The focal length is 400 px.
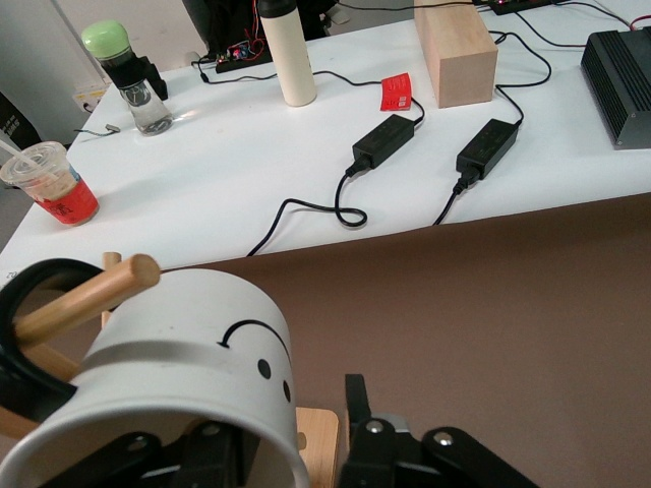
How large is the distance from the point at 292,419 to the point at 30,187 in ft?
2.22

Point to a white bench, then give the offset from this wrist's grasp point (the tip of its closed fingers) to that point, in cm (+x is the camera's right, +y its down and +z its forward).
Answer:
(255, 164), offset (-11.9, -21.2, 53.8)

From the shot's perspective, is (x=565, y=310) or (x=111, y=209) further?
(x=111, y=209)

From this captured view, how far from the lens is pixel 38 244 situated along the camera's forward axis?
0.67 m

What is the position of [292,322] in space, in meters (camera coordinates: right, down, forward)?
(-0.044, 0.090, 0.475)

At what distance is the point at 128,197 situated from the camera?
2.319 ft

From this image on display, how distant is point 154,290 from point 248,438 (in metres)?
0.07

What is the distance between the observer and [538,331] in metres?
0.41

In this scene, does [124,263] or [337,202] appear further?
[337,202]

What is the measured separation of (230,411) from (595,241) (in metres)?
0.50

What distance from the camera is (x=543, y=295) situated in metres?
0.44

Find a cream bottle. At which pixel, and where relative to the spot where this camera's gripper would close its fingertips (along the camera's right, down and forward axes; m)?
(286, 49), offset (-0.067, -0.427, 0.554)

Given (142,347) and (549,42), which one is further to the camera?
(549,42)

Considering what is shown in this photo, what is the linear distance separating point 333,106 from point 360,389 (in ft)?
2.35

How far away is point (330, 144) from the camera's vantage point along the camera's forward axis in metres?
0.70

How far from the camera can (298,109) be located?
0.80 metres

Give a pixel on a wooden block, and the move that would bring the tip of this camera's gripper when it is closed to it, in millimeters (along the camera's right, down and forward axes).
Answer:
[455,51], offset (222, -392, 490)

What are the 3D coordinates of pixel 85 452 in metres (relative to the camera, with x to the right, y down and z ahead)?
(-0.093, 0.079, 0.150)

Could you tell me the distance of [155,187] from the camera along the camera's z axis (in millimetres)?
711

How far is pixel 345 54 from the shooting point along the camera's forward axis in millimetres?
914
